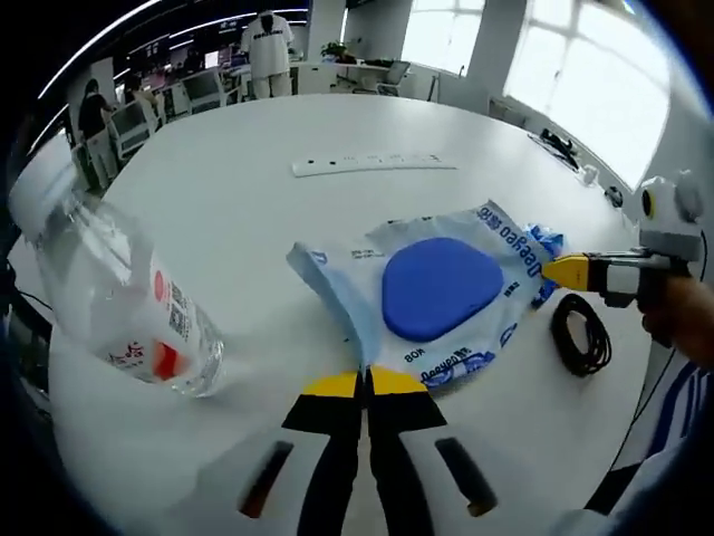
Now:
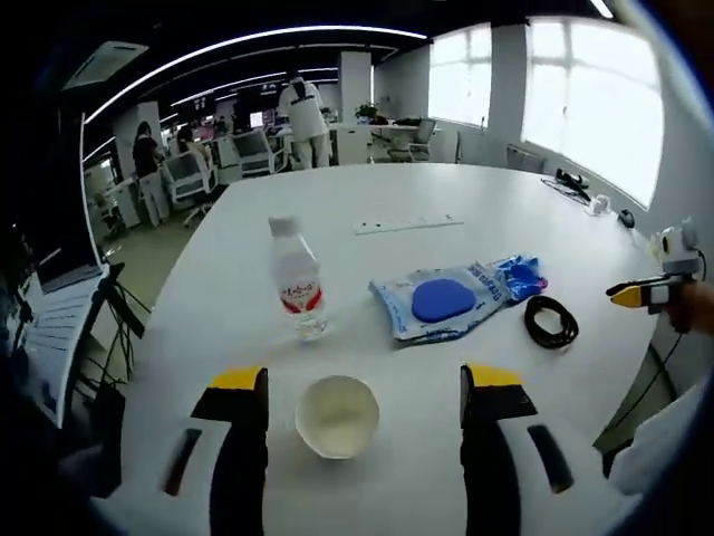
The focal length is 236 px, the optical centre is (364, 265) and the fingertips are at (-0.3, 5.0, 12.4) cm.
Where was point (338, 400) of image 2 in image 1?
out of view
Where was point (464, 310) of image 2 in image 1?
[483, 305]
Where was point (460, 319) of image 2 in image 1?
[482, 327]
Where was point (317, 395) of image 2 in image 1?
out of view
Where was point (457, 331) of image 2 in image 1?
[483, 354]
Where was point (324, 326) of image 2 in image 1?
[211, 374]
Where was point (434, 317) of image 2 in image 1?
[427, 329]
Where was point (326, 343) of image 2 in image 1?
[231, 398]
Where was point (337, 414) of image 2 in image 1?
out of view
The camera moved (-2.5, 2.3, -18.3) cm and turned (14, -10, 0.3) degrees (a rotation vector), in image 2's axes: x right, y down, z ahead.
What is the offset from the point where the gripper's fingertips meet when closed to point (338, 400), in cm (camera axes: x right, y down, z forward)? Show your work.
In image 1: out of view, so can't triangulate
Depth ≈ 18.0 cm
Right of the camera ≈ -2.2 cm
Down from the camera ≈ 11.7 cm
Offset = (right, down, depth) - fingertips = (-2.2, 11.7, 18.0) - (-0.3, 5.0, 12.4) = (-1.9, 6.7, 5.6) cm
Between the fingers? no
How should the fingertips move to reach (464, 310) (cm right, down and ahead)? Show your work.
In image 1: (483, 305)
Lens distortion: small
Without the rotation = (483, 305) rotated by (-14, 10, -0.3) degrees = (554, 377)
Parallax in x = 554 - 464 = 90 px
Pixels from centre = 554 - 364 = 190 px
Depth = (focal length * move right - pixels from centre * move ahead) / parallax = (236 * (-2.5) - 190 * (-18.3)) / 90 = (-590 - (-3477)) / 90 = 2887 / 90 = 32.1 cm
Right of the camera ≈ 14.9 cm
Down from the camera ≈ 6.7 cm
Offset = (right, down, depth) - fingertips = (14.9, 6.7, 32.1) - (-0.3, 5.0, 12.4) = (15.2, 1.7, 19.7) cm
Between the fingers? no
